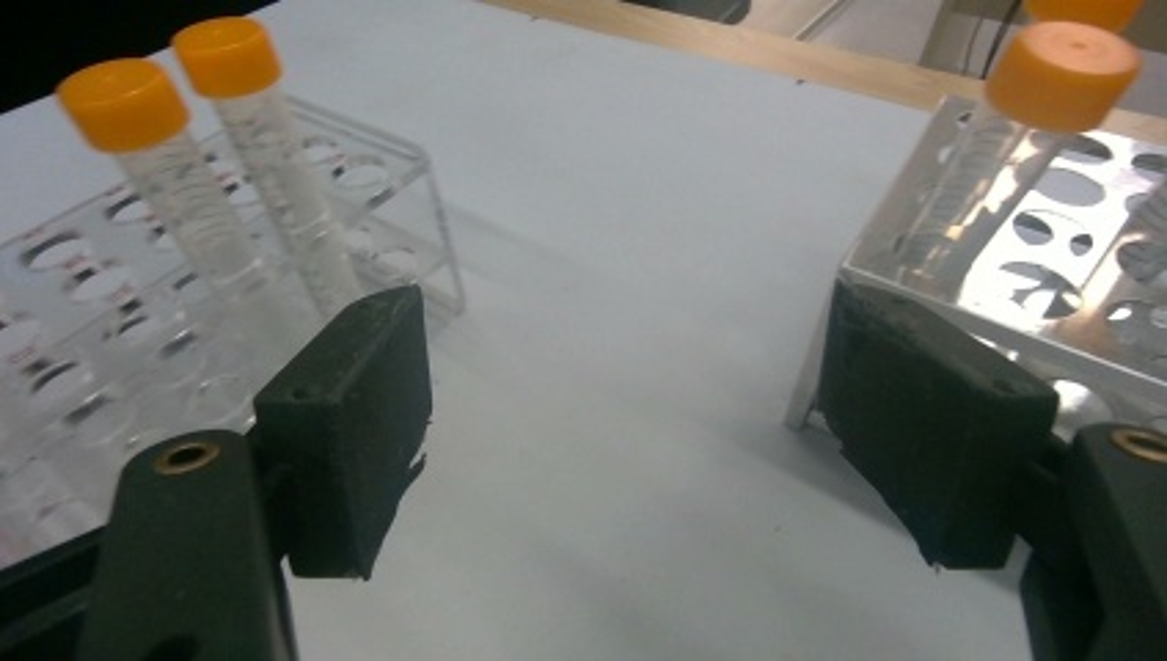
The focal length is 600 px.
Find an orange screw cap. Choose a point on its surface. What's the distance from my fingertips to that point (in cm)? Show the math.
Where the fingertips would meet: at (630, 365), depth ~ 11.2 cm
Orange screw cap: at (224, 48), depth ~ 13.3 cm
Forward = object depth - fingertip depth = 13.3 - 11.2 = 2.1 cm
Right of the fingertips ~ -8.9 cm
Down from the fingertips ~ -7.0 cm
Straight-line distance = sqrt(forward**2 + right**2 + down**2) = sqrt(2.1**2 + (-8.9)**2 + (-7.0)**2) = 11.5 cm
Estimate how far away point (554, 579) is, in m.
0.172
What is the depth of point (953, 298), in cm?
13.9
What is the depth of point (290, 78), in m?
0.386
